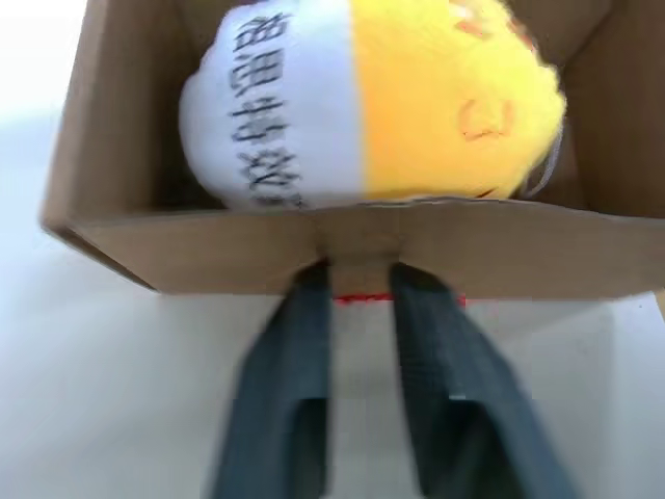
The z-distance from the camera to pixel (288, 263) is 10 centimeters.
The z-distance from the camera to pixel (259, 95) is 9 centimeters.
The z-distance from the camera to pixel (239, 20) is 10 centimeters.
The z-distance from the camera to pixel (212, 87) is 10 centimeters.
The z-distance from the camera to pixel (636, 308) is 14 centimeters.
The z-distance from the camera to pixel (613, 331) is 13 centimeters.
